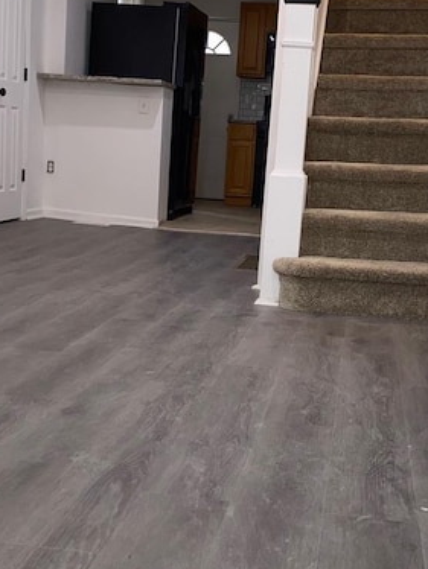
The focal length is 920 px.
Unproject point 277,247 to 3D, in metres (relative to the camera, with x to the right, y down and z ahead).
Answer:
(0.28, -0.16, 3.97)

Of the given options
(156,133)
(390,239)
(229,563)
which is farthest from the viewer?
(156,133)

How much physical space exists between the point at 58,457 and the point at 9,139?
15.6ft

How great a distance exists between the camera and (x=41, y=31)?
689 cm

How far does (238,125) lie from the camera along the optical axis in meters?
9.92

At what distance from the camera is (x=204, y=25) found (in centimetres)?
830

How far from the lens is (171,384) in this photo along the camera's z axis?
2660mm

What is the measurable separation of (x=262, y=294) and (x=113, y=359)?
1.22 metres

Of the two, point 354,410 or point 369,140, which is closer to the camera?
point 354,410

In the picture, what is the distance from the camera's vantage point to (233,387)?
2.67 m

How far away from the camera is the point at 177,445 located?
2.16 meters

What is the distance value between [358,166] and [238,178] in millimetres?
5850

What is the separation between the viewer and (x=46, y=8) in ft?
22.8

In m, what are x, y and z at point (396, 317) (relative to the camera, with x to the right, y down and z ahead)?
(0.76, 0.14, 3.81)

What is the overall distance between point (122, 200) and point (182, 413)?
471cm

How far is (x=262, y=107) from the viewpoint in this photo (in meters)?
10.2

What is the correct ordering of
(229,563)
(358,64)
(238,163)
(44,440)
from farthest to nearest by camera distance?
(238,163) > (358,64) > (44,440) > (229,563)

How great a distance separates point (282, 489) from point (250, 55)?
8.53 m

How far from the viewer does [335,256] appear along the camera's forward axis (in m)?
4.05

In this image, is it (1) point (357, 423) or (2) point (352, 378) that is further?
(2) point (352, 378)

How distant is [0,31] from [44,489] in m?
4.90

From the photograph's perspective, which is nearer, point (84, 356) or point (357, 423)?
point (357, 423)

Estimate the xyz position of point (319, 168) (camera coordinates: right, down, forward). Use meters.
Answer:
(0.48, -0.53, 4.18)
